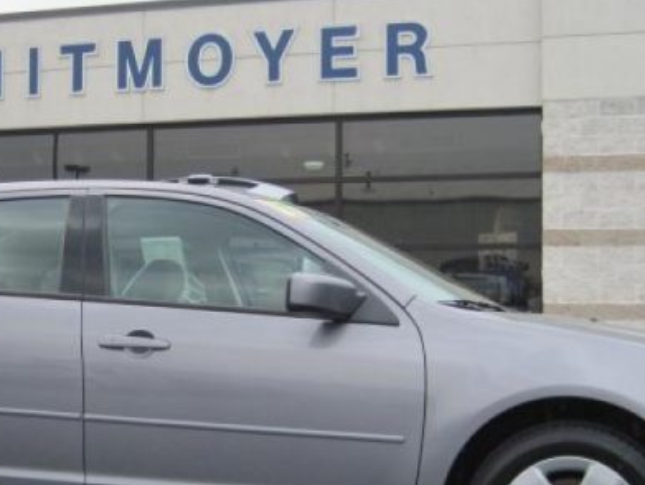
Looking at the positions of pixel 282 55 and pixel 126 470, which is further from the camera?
pixel 282 55

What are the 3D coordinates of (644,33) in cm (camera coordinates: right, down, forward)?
(384, -249, 1519)

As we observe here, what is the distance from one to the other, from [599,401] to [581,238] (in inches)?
444

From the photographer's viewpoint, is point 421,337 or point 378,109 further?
point 378,109

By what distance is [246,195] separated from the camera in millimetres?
4884

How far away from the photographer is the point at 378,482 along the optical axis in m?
4.24

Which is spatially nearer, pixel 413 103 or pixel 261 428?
pixel 261 428

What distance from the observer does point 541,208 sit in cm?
1550

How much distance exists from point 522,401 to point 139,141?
13191 millimetres

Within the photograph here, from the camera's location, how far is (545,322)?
4413mm

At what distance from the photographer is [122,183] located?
4874 mm

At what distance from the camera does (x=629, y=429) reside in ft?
13.7

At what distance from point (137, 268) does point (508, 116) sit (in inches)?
460

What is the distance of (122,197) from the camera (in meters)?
4.88

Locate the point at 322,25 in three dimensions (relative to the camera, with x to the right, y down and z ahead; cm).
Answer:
(-1, -278, 1600)

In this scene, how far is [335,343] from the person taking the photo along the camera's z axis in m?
4.34

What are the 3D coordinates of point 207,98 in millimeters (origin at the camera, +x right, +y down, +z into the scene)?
(-1538, -1911, 16346)

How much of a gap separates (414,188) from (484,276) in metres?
1.43

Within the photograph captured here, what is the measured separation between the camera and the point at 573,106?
50.2 ft

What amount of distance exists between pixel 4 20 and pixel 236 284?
44.0 feet

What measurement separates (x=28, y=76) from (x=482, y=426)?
45.4 feet
